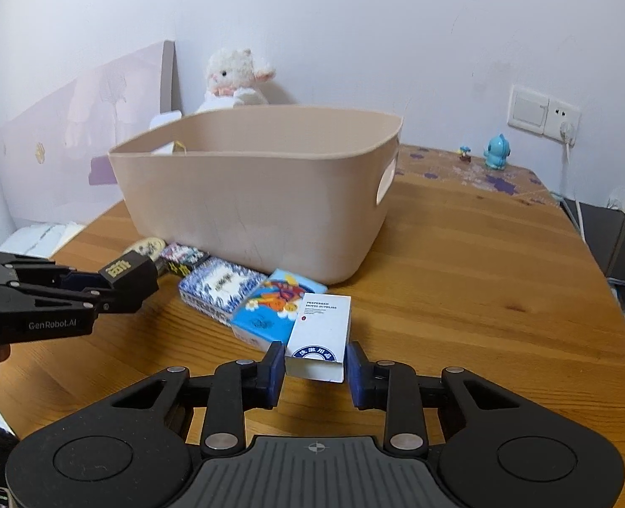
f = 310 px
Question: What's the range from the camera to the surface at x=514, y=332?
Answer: approx. 21.9 cm

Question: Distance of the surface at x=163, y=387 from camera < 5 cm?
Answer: nope

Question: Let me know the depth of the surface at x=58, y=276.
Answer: approx. 19.8 cm

